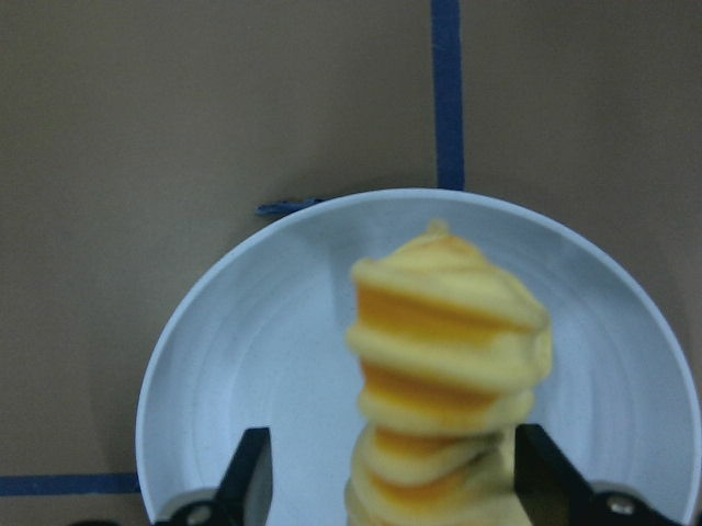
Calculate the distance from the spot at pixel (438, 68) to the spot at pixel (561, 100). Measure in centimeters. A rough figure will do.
5 centimetres.
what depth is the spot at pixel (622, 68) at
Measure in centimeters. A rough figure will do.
18 centimetres.
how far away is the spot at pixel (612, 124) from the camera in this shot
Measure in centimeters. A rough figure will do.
18 centimetres.
